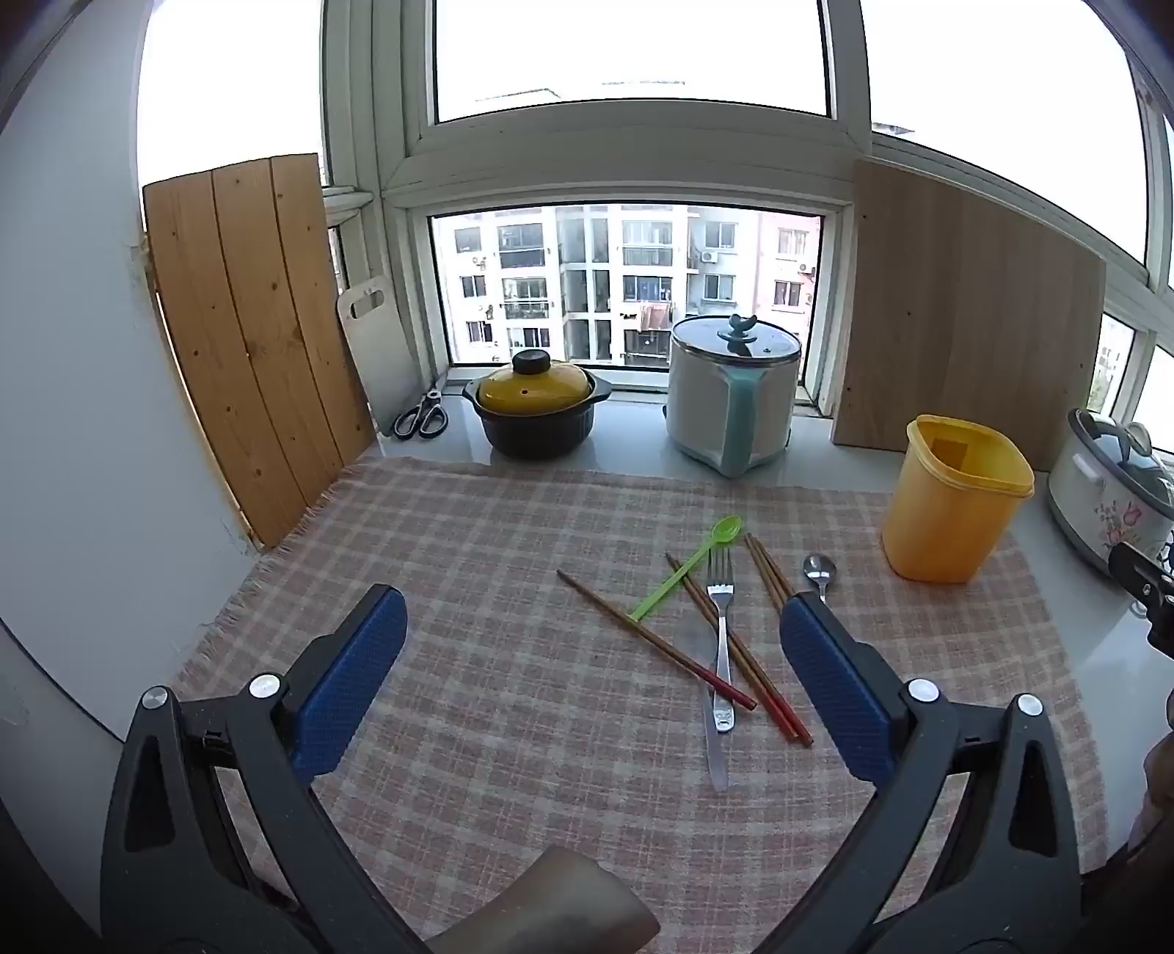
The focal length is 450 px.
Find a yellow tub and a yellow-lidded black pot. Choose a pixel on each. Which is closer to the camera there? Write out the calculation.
Yellow tub: pixel (963, 481), depth ≈ 28.8 cm
Yellow-lidded black pot: pixel (536, 409), depth ≈ 53.6 cm
Depths: 28.8 < 53.6
Closer: yellow tub
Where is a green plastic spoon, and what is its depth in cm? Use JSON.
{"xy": [727, 528], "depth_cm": 45.5}
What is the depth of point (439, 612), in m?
0.385
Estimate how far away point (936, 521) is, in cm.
32.4
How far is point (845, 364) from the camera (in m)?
0.539
